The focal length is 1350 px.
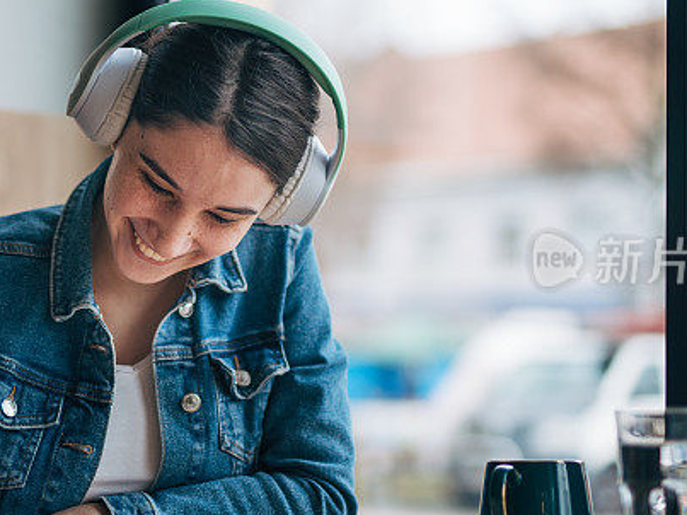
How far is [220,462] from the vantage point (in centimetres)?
164

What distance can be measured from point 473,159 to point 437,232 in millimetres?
234

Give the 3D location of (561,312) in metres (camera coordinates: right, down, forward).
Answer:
(0.33, 0.09, 2.11)

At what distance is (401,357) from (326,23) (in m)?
0.87

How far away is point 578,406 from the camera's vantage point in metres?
2.27

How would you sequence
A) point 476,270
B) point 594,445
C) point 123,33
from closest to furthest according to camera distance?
point 123,33 → point 594,445 → point 476,270

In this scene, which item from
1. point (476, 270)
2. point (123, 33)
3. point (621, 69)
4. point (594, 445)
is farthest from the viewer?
point (476, 270)

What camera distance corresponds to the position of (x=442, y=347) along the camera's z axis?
10.2 ft

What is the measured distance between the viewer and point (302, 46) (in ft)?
4.93

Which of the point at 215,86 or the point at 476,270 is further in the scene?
the point at 476,270

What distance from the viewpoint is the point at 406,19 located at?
2582 millimetres

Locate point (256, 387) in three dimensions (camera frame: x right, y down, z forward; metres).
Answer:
(-0.11, 0.16, 1.66)

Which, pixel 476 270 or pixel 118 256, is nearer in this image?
pixel 118 256

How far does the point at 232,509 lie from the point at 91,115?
0.48 meters

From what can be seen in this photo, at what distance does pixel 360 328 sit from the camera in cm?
306

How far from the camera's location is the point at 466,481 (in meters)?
2.92

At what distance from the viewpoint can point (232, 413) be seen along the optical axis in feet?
5.40

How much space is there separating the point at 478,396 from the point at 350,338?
30cm

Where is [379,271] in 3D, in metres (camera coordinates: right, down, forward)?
(0.08, 0.03, 3.12)

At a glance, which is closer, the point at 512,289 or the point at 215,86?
the point at 215,86

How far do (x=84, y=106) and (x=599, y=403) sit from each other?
1024 mm

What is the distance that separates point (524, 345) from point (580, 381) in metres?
0.20

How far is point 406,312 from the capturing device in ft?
10.4
